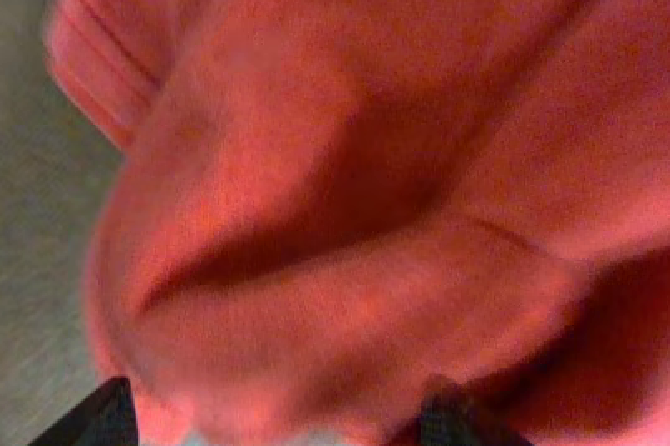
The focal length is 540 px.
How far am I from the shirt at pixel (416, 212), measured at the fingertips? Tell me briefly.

It's 71 mm.

